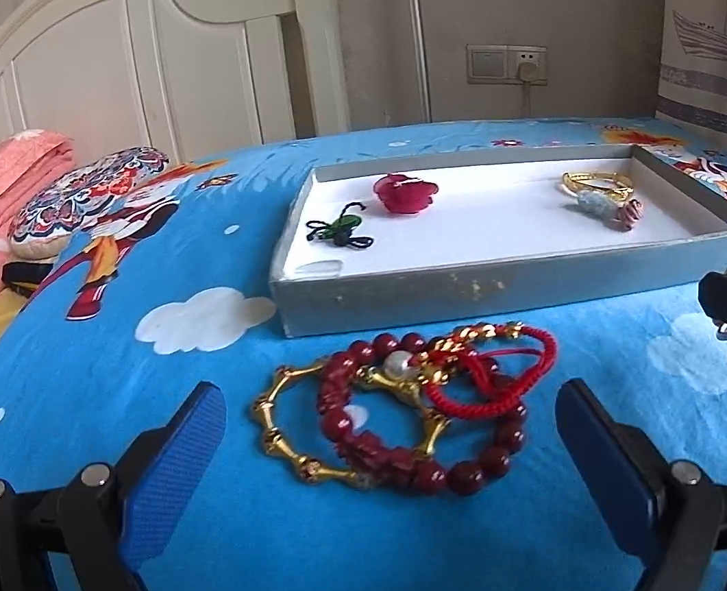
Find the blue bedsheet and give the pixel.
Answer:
(325, 560)

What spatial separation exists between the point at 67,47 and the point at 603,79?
1.388 metres

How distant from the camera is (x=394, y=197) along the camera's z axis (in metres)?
0.294

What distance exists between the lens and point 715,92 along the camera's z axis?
0.440 meters

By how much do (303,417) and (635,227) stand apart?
0.249 m

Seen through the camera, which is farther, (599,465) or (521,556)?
(521,556)

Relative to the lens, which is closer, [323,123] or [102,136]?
[323,123]

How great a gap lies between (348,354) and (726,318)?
0.509ft

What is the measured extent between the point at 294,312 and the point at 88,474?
135mm

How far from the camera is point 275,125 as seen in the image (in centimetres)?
88.3

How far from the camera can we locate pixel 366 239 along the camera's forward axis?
27.1cm

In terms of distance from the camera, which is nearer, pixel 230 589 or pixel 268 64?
pixel 230 589

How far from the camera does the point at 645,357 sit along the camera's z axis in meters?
0.160

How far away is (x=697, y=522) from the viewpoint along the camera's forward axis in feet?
0.156

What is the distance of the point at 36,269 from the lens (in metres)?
0.590

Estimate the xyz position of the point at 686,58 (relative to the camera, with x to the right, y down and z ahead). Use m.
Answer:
(0.536, -0.391, 0.468)

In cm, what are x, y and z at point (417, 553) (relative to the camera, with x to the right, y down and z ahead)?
(1.5, 8.1, 11.3)

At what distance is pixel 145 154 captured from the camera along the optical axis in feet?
2.371
